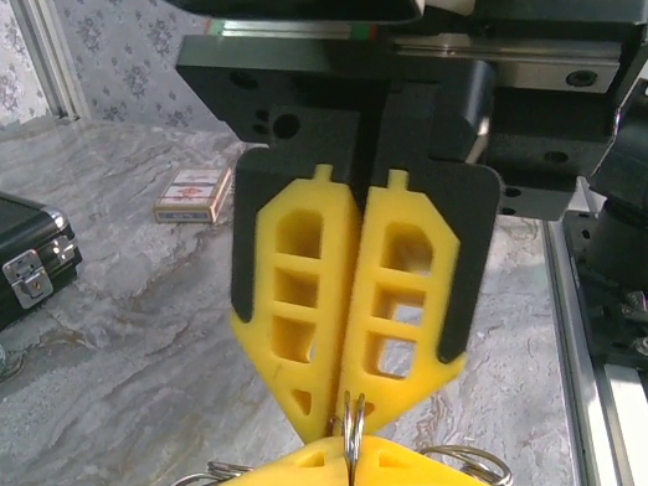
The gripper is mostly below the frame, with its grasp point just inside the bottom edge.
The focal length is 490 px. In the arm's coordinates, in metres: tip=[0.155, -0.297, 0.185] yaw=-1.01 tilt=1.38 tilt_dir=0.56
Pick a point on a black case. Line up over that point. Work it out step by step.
Black case: pixel (8, 252)
Where the gripper would land: below the image
Gap right in the image ~ -0.242 m
Gap up in the image ~ 0.232 m
Image right, in the arm's axes = (cos(yaw), sin(yaw)) = (cos(-1.01), sin(-1.01)) = (0.532, -0.847)
Image up, in the arm's axes = (-sin(yaw), cos(yaw)) = (0.847, 0.532)
Move = gap right * image right + gap up * image up = -0.242 * (0.532, -0.847) + 0.232 * (0.847, 0.532) = (0.068, 0.328) m
Goal = tip + move = (0.155, -0.297) + (0.068, 0.328) = (0.223, 0.031) m
Length of the move = sqrt(0.068**2 + 0.328**2) = 0.335 m
Lined up already (within 0.02 m)? 0.335 >= 0.02, so no
